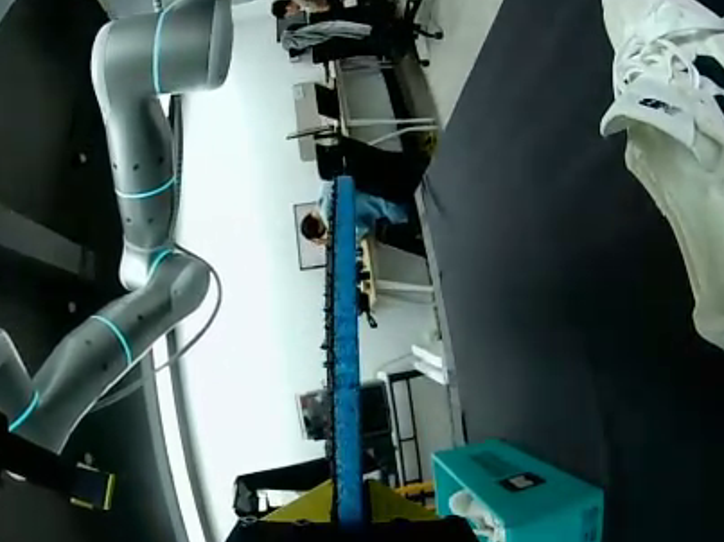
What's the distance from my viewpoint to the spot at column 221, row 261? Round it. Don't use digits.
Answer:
three hundred twenty-nine centimetres
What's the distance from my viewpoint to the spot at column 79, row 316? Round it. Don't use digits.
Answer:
two hundred sixty-five centimetres
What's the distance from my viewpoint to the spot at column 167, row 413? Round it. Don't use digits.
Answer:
two hundred sixty-five centimetres
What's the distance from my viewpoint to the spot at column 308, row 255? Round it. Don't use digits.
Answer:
three hundred twenty-seven centimetres
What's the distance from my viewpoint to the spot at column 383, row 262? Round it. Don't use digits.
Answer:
three hundred twenty-seven centimetres
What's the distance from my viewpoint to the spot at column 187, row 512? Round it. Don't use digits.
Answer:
two hundred thirty-nine centimetres
